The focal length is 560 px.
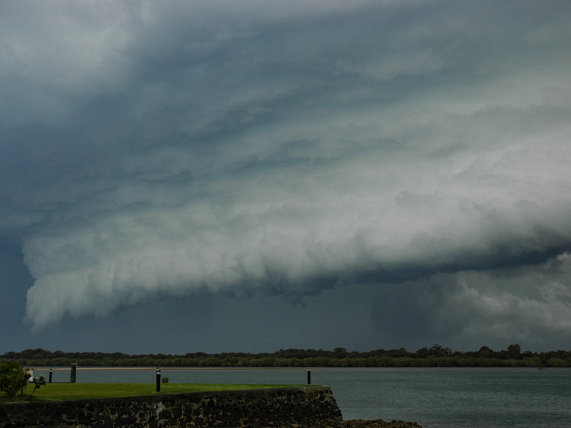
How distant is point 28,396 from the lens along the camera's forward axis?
21.8 meters

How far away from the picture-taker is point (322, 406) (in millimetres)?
35028

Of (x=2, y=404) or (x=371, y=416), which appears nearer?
(x=2, y=404)

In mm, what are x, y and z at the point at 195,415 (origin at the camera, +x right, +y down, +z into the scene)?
(-4335, 9663, 26914)

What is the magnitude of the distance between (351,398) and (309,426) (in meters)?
33.5

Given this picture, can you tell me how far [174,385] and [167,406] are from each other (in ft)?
27.0

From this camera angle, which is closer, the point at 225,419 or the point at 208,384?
the point at 225,419

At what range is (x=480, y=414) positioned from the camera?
1918 inches

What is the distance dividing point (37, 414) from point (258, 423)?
41.0 ft

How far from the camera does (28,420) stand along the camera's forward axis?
2071cm

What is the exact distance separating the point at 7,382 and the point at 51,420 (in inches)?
87.3

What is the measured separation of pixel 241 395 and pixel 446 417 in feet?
73.8

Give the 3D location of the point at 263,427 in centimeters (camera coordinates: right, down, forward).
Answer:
(-116, 1133, 2986)

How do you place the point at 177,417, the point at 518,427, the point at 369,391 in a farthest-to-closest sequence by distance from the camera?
the point at 369,391
the point at 518,427
the point at 177,417

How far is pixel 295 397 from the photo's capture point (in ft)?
108

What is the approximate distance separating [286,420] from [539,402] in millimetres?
43999

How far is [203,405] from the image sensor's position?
27543 millimetres

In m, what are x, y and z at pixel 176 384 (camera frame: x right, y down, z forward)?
(-6.96, 10.86, 35.76)

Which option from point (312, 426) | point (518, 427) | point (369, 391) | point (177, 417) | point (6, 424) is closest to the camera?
point (6, 424)

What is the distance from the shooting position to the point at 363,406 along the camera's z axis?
5328cm

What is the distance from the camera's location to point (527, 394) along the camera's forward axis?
77288mm

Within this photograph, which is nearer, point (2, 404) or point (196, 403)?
point (2, 404)

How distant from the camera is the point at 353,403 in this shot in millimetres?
56866
